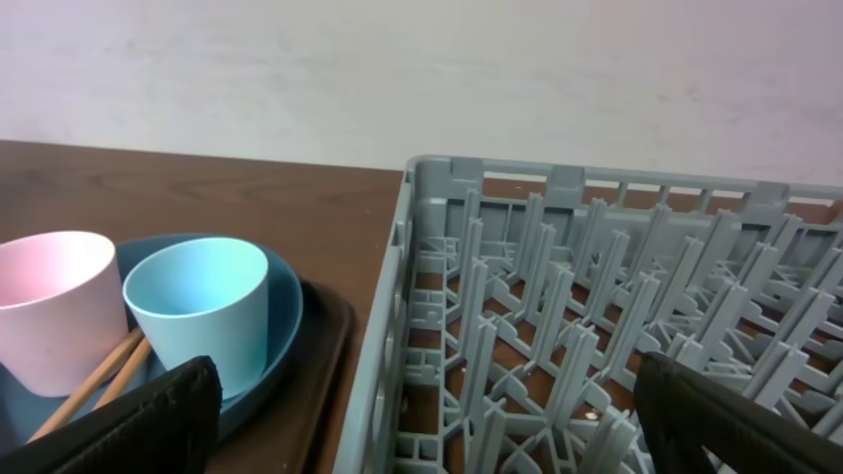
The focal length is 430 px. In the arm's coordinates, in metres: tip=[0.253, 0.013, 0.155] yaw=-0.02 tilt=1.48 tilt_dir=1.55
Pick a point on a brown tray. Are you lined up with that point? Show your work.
Brown tray: pixel (268, 447)
Spot straight below the gripper: below the picture
Offset right in the picture ≈ -0.082 m
Offset up in the picture ≈ 0.087 m
Picture right, in the arm's axes = (cos(yaw), sin(yaw)) = (cos(-0.02), sin(-0.02)) = (1.000, -0.020)
Picture up, in the arm's axes = (-sin(yaw), cos(yaw)) = (0.020, 1.000)
Move = offset right × picture right + offset up × picture up = -0.082 × (1.000, -0.020) + 0.087 × (0.020, 1.000) = (-0.080, 0.089) m
New position = tip + move = (0.253, 0.013) + (-0.080, 0.089) = (0.173, 0.102) m
Distance to move = √((-0.080)² + 0.089²) = 0.120 m
Lined up (within 0.02 m)? 0.120 ≥ 0.02, so no
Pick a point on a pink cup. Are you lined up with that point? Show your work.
Pink cup: pixel (62, 310)
Spot straight below the gripper: below the picture
Offset right in the picture ≈ -0.188 m
Offset up in the picture ≈ 0.111 m
Picture right, in the arm's axes = (cos(yaw), sin(yaw)) = (cos(-0.02), sin(-0.02)) = (1.000, -0.020)
Picture up, in the arm's axes = (-sin(yaw), cos(yaw)) = (0.020, 1.000)
Move = offset right × picture right + offset up × picture up = -0.188 × (1.000, -0.020) + 0.111 × (0.020, 1.000) = (-0.186, 0.115) m
New position = tip + move = (0.253, 0.013) + (-0.186, 0.115) = (0.067, 0.128) m
Distance to move = √((-0.186)² + 0.115²) = 0.219 m
Lined up (within 0.02 m)? 0.219 ≥ 0.02, so no
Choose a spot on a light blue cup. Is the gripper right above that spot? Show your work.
Light blue cup: pixel (194, 289)
Spot straight below the gripper: below the picture
Offset right in the picture ≈ -0.144 m
Offset up in the picture ≈ 0.158 m
Picture right, in the arm's axes = (cos(yaw), sin(yaw)) = (cos(-0.02), sin(-0.02)) = (1.000, -0.020)
Picture up, in the arm's axes = (-sin(yaw), cos(yaw)) = (0.020, 1.000)
Move = offset right × picture right + offset up × picture up = -0.144 × (1.000, -0.020) + 0.158 × (0.020, 1.000) = (-0.141, 0.161) m
New position = tip + move = (0.253, 0.013) + (-0.141, 0.161) = (0.112, 0.174) m
Distance to move = √((-0.141)² + 0.161²) = 0.214 m
Lined up (within 0.02 m)? 0.214 ≥ 0.02, so no
